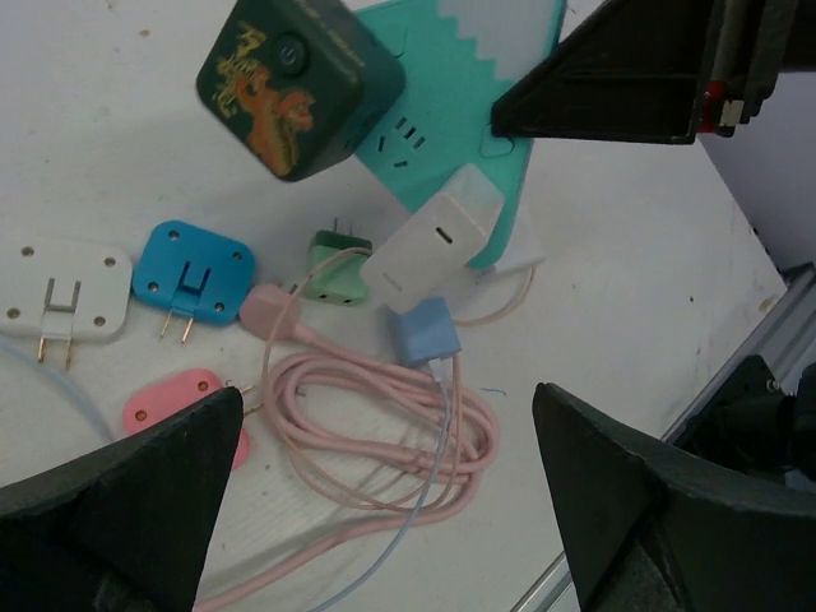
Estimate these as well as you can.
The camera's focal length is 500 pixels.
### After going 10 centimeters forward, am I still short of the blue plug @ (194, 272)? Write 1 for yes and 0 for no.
1

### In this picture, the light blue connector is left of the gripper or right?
right

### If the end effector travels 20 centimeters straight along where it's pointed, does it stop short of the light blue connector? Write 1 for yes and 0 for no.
0

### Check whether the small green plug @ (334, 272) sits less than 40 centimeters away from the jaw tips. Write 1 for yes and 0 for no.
1

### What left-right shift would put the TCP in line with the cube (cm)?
left 3.3 centimeters

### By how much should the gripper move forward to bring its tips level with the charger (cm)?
6.9 centimeters

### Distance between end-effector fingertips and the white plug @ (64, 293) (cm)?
23.0 centimeters

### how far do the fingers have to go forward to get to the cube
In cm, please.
9.9 centimeters

